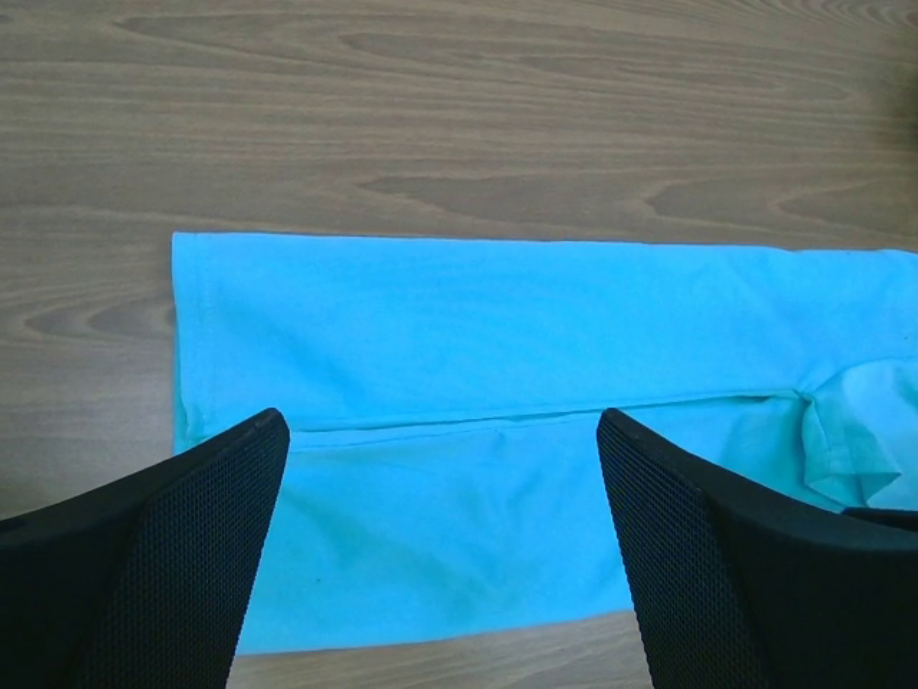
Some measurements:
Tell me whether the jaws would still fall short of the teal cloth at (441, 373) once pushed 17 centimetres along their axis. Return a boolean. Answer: False
